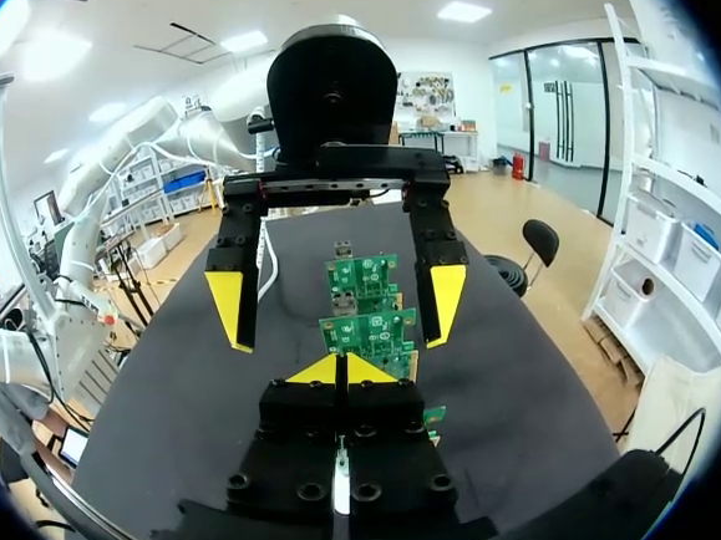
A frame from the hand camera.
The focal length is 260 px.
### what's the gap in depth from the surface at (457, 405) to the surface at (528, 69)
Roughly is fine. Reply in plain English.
The surface at (528, 69) is farther by 227 centimeters.

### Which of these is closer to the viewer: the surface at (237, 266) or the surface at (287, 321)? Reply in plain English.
The nearer one is the surface at (237, 266).

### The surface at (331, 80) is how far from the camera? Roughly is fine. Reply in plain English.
10 centimeters.

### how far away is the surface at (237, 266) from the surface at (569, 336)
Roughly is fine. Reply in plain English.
I get 158 centimeters.

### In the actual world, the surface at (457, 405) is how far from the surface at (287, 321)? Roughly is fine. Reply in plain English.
Roughly 27 centimeters.

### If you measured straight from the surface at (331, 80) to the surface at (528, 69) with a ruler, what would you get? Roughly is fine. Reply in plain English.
Around 467 centimeters.

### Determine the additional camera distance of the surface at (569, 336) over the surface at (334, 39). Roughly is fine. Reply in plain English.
My estimate is 99 centimeters.

